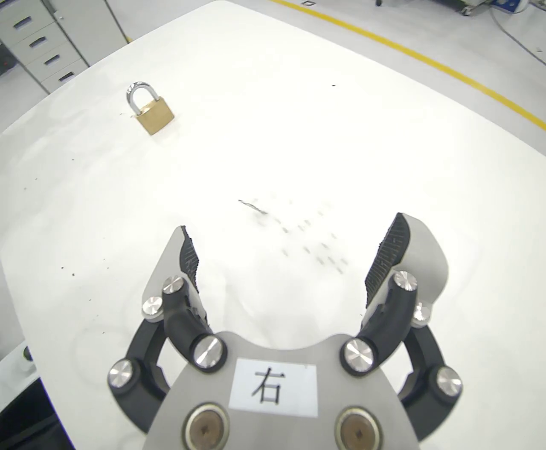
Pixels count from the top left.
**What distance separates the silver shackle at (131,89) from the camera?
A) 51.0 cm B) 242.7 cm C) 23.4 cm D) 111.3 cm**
C)

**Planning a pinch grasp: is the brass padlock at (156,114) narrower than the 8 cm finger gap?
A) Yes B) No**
A)

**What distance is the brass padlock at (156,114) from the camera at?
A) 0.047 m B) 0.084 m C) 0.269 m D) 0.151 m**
C)

